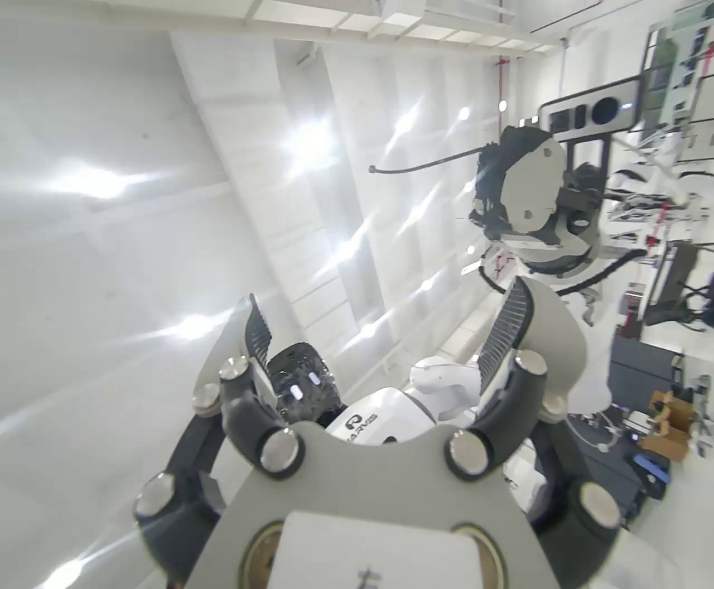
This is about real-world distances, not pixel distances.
direct distance the spot at (172,288)–the spot at (92,175) - 101 centimeters
range to the spot at (206,286) - 253 centimeters
the spot at (379,377) depth value - 467 centimeters
the spot at (171,315) to the spot at (379,377) straight line - 340 centimeters
depth reading for the spot at (171,315) - 240 centimeters
the spot at (275,280) vs the spot at (92,175) farther - the spot at (275,280)
